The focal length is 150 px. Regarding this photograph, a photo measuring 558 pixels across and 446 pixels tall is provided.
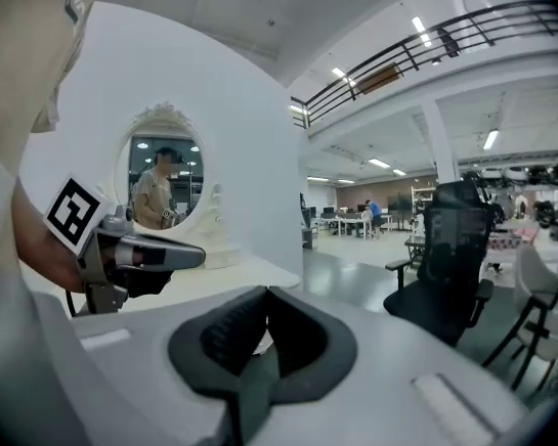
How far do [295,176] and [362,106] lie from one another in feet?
7.423

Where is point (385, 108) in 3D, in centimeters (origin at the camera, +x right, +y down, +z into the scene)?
(171.4, -174.7, 180.8)

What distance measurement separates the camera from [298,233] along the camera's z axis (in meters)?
1.166

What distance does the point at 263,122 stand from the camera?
0.960 meters

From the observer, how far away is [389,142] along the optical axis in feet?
9.543

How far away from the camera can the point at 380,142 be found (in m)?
2.962

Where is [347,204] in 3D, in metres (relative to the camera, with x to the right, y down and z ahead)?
(2.395, -0.635, 5.157)

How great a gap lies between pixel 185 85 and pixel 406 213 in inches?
251.37

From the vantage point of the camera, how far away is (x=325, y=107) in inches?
117.35

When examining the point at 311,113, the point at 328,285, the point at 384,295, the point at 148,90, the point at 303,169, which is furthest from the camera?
the point at 303,169

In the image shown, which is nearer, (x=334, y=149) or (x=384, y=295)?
(x=384, y=295)

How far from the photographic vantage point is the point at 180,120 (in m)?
0.623

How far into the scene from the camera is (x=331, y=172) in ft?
15.412

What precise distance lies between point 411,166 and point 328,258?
14.798 feet

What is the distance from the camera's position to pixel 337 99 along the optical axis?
2.660 meters

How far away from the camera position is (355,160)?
151.01 inches

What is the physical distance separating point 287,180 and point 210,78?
0.902 meters

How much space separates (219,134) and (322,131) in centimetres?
291.6

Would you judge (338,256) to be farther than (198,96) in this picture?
Yes

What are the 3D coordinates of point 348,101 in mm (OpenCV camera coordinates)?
(1439, -2391, 2444)

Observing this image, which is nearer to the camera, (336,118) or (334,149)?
(336,118)

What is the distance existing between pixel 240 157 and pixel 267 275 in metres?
0.701

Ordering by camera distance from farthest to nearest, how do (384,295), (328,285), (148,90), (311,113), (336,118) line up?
(311,113) > (336,118) > (328,285) > (384,295) > (148,90)
